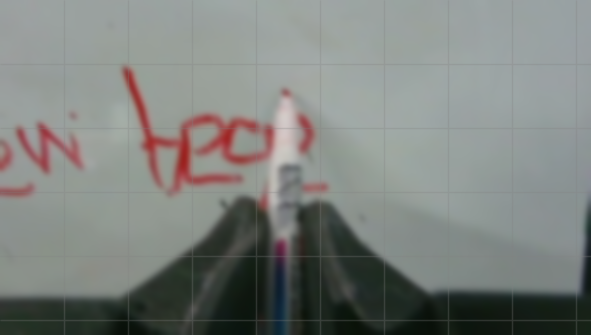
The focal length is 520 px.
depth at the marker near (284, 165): 15.5 cm
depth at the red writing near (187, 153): 21.4 cm
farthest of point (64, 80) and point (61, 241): point (61, 241)
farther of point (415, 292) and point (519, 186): point (519, 186)
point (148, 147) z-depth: 21.5 cm
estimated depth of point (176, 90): 20.1 cm
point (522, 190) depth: 20.5 cm
